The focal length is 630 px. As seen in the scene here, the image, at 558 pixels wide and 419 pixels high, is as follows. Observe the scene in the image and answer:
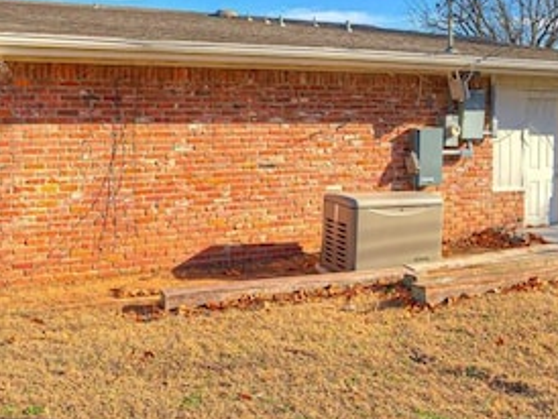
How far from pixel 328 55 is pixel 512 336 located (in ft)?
11.9

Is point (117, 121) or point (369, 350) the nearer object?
point (369, 350)

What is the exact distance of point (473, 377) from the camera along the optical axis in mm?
4558

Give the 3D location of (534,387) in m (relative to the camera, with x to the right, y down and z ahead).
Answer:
(1.69, 1.15, 4.40)

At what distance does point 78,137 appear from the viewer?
21.9 feet

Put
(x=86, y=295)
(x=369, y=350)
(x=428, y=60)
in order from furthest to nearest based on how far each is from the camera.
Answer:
1. (x=428, y=60)
2. (x=86, y=295)
3. (x=369, y=350)

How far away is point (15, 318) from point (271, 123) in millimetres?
3563

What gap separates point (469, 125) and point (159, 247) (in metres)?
4.55

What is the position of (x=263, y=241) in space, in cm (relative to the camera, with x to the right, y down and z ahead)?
(-20, 35, 780)

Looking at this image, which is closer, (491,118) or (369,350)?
(369,350)

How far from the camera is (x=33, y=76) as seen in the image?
20.9ft

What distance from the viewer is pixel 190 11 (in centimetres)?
1206

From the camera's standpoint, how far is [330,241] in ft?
23.9

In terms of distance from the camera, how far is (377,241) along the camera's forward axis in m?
6.96

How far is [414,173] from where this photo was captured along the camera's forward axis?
8472 mm

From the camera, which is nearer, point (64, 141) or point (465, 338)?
point (465, 338)

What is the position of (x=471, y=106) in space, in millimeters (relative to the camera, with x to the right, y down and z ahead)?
(2659, -1458, 8685)

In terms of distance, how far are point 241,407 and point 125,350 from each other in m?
1.31

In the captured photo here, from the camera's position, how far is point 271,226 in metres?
7.82

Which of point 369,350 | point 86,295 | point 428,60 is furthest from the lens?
point 428,60

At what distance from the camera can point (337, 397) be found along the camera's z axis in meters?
4.21

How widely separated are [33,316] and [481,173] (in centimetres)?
628

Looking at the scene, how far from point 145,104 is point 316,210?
2.54 m
